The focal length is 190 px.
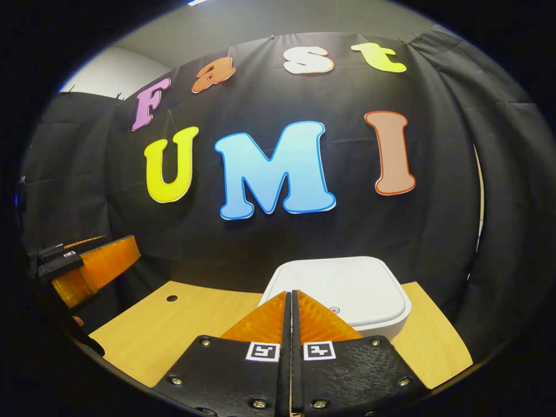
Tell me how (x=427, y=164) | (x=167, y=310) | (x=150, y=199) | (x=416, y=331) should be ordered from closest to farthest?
(x=416, y=331) → (x=427, y=164) → (x=167, y=310) → (x=150, y=199)

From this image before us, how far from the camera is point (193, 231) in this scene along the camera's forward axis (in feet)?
2.02

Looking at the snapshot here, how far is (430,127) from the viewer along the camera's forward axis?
0.41 m

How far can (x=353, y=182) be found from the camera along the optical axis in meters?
0.48

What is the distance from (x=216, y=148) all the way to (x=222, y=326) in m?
0.63

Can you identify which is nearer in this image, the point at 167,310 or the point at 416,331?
the point at 416,331

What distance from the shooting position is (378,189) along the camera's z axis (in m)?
0.48

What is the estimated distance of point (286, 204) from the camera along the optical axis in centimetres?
51.6

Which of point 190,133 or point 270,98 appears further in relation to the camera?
point 190,133

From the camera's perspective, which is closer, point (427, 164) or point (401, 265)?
point (427, 164)

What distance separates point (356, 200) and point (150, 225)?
790mm

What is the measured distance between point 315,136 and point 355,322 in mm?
503

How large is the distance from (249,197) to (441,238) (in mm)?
659

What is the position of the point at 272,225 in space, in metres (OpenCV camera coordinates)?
(-0.016, 0.057, 0.542)

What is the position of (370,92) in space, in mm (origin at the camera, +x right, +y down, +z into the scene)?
(296, -441, 442)

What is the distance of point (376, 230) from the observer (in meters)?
0.50

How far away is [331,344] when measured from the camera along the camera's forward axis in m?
0.06

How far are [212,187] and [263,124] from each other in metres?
0.28

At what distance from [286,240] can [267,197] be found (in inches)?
6.01

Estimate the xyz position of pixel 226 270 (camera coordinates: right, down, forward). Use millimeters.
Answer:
(-188, 253, 618)

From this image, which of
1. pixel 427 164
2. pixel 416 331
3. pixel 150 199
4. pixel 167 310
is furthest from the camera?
pixel 150 199

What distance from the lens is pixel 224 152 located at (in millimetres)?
554

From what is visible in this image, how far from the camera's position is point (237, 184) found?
1.799 feet
